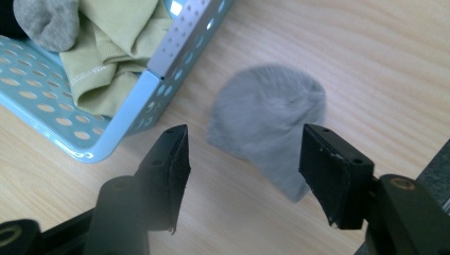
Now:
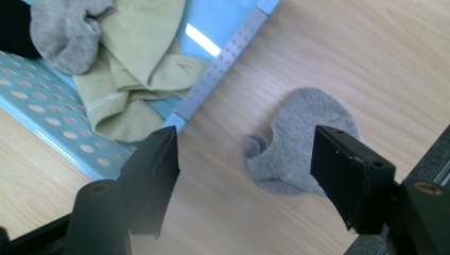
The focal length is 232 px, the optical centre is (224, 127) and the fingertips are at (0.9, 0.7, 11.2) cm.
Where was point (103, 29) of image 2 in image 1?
out of view
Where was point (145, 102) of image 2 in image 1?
[135, 75]
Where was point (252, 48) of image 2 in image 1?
[247, 4]
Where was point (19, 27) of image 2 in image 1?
[5, 7]
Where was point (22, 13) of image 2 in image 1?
out of view
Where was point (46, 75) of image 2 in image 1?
[32, 55]
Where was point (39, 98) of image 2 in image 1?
[18, 73]
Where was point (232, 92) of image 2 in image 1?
[229, 57]
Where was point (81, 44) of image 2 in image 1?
[62, 16]
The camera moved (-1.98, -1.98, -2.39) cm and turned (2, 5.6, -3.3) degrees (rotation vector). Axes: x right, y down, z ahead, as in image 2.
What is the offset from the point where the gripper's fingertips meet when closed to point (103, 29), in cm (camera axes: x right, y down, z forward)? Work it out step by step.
In image 1: out of view, so can't triangulate
Depth ≈ 21.0 cm
Right of the camera ≈ -11.1 cm
Down from the camera ≈ -8.9 cm
Offset = (right, down, depth) - fingertips = (-11.1, -8.9, 21.0) - (0.9, 0.7, 11.2) = (-12.0, -9.6, 9.8) cm
If I closed now, would that point be between the fingertips? no
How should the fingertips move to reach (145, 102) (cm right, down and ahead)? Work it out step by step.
In image 1: (135, 75)
Lens distortion: small
Without the rotation = (135, 75) rotated by (-2, -5.6, 3.3) degrees = (112, 76)
Disparity in x = 112 - 145 = -33 px
Pixels from centre = 112 - 224 = -112 px
Depth = (focal length · move right - pixels from centre · move ahead) / disparity = (232 · (-1.98) - (-112) · (-2.39)) / (-33) = (-459.36 - 267.68) / (-33) = -727.04 / (-33) = 22.0 cm
Right of the camera = (x - centre x) · depth / focal length = (145 - 224) · 22.0 / 232 = -7.5 cm
Down from the camera = (y - centre y) · depth / focal length = (102 - 127) · 22.0 / 232 = -2.4 cm
Offset = (right, down, depth) - fingertips = (-7.5, -2.4, 22.0) - (0.9, 0.7, 11.2) = (-8.4, -3.1, 10.8) cm
If I closed now, would that point be between the fingertips? no
